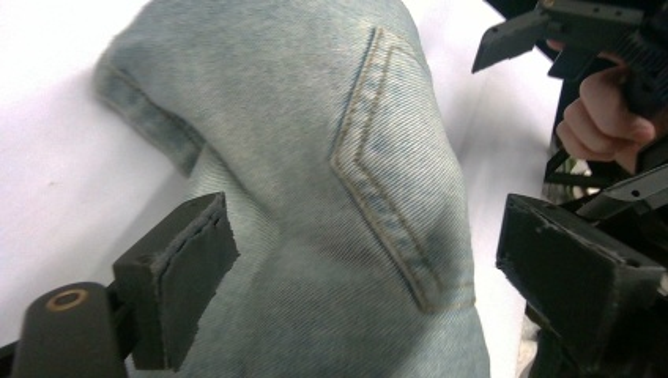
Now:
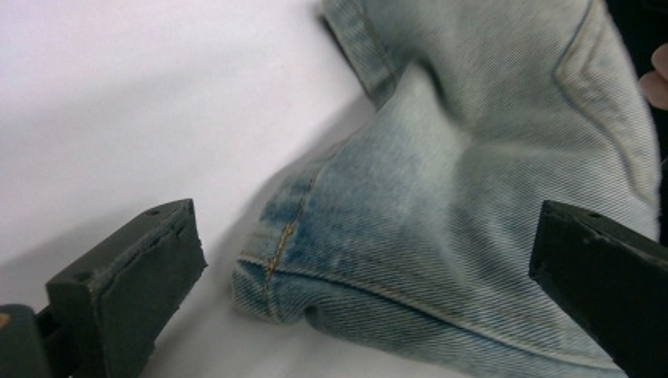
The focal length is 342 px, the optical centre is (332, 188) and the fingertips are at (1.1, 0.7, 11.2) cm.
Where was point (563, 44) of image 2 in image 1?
[334, 122]
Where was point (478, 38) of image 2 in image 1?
[248, 119]
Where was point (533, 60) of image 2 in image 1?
[309, 144]
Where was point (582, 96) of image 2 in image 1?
[360, 192]
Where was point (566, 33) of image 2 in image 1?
[336, 106]
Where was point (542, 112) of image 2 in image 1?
[331, 208]
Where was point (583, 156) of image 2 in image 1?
[363, 280]
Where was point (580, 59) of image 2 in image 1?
[353, 142]
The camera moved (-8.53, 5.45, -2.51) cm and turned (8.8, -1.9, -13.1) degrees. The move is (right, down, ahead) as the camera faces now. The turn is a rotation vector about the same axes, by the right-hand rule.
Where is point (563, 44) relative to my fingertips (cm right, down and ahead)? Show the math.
Same point in image 1: (334, 122)
Lens distortion: small
With the camera's turn undone = (334, 122) rotated by (-8.8, 1.9, 13.1) degrees = (354, 178)
Shift in x = 354 − 563 = -209 px
Pixels from centre = 354 − 332 = 22 px
Depth = (focal length × move right − pixels from centre × move ahead) ÷ shift = (342 × (-8.53) − 22 × (-2.51)) ÷ (-209) = (-2917.26 − (-55.22)) ÷ (-209) = -2862.04 ÷ (-209) = 13.7 cm
Right of the camera = (x − centre x) × depth ÷ focal length = (563 − 332) × 13.7 ÷ 342 = 9.3 cm
Down from the camera = (y − centre y) × depth ÷ focal length = (44 − 188) × 13.7 ÷ 342 = -5.8 cm
Offset = (right, down, depth) − fingertips = (9.3, -5.8, 13.7) − (1.1, 0.7, 11.2) = (8.2, -6.5, 2.5) cm
Is that point where the fingertips would close? no
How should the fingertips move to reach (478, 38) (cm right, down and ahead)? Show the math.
Same point in image 1: (248, 119)
Lens distortion: small
With the camera's turn undone = (248, 119) rotated by (-8.8, 1.9, 13.1) degrees = (273, 157)
Shift in x = 273 − 478 = -205 px
Pixels from centre = 273 − 332 = -59 px
Depth = (focal length × move right − pixels from centre × move ahead) ÷ shift = (342 × (-8.53) − (-59) × (-2.51)) ÷ (-205) = (-2917.26 − 148.09) ÷ (-205) = -3065.35 ÷ (-205) = 15.0 cm
Right of the camera = (x − centre x) × depth ÷ focal length = (478 − 332) × 15.0 ÷ 342 = 6.4 cm
Down from the camera = (y − centre y) × depth ÷ focal length = (38 − 188) × 15.0 ÷ 342 = -6.6 cm
Offset = (right, down, depth) − fingertips = (6.4, -6.6, 15.0) − (1.1, 0.7, 11.2) = (5.3, -7.3, 3.8) cm
Is that point where the fingertips would close? no
